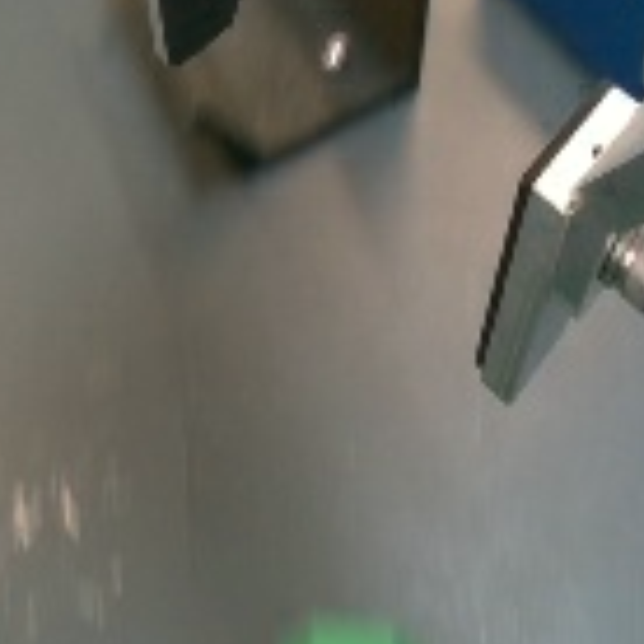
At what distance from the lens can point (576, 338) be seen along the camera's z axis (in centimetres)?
26.9

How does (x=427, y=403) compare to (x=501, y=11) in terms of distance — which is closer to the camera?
(x=427, y=403)

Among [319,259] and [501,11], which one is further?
[501,11]

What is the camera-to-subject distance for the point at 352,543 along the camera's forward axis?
0.771ft

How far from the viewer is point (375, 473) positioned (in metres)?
0.246

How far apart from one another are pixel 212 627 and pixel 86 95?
19.2 cm

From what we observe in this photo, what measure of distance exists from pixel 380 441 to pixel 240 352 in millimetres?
56

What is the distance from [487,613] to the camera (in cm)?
22.6

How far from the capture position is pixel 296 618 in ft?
0.737

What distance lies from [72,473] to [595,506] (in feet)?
0.572

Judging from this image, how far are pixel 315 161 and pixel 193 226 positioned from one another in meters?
0.056

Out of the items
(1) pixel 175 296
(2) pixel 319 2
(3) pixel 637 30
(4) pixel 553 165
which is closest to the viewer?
(4) pixel 553 165

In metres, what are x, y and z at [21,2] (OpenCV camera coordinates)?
(-0.148, -0.118, 0.352)

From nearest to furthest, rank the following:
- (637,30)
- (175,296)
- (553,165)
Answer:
(553,165) → (175,296) → (637,30)

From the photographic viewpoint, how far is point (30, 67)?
0.331m

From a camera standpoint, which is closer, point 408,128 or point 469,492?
point 469,492

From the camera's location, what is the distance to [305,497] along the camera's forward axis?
0.242 m

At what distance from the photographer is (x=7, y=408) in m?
0.255

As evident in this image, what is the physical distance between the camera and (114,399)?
25.7cm

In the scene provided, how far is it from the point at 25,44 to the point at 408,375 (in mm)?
218

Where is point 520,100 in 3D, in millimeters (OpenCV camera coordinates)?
(88, -74, 324)

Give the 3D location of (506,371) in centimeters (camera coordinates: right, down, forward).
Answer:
(3.5, 0.7, 13.9)

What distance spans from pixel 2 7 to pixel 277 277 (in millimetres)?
187
